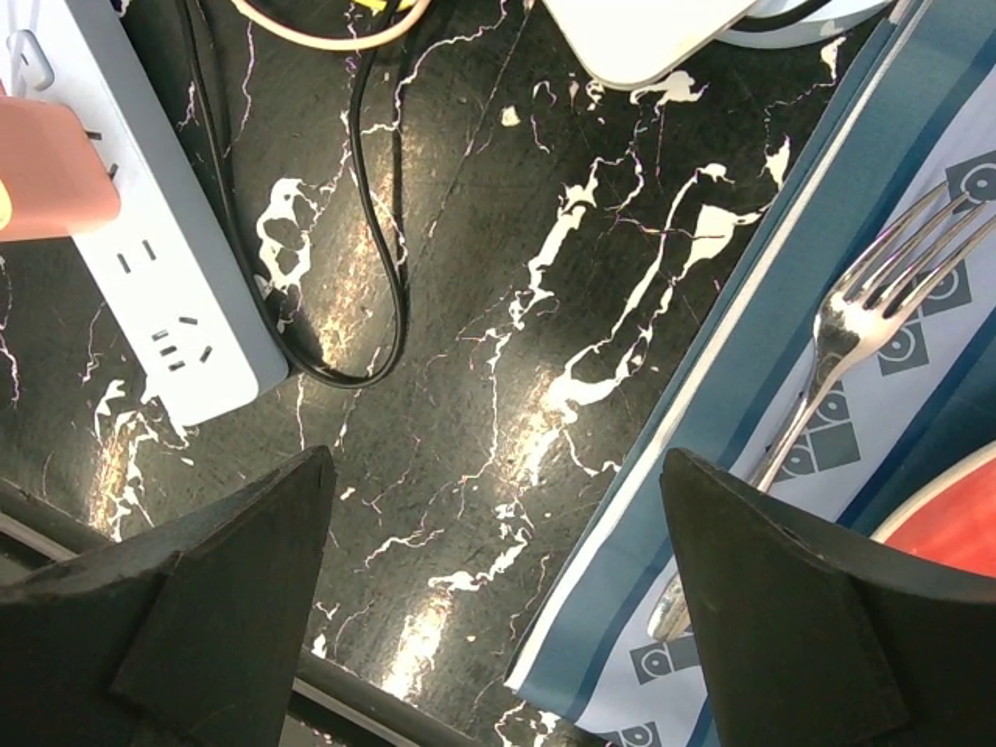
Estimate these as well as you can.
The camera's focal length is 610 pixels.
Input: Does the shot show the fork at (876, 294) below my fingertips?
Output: No.
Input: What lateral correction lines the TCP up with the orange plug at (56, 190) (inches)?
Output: Left 5.5 in.
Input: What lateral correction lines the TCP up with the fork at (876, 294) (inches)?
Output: Right 4.9 in.
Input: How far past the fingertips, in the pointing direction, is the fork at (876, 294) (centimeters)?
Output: 6.8 cm.
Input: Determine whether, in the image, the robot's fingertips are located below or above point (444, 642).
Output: Above.
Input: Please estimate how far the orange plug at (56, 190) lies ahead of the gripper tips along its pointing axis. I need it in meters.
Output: 0.088 m.
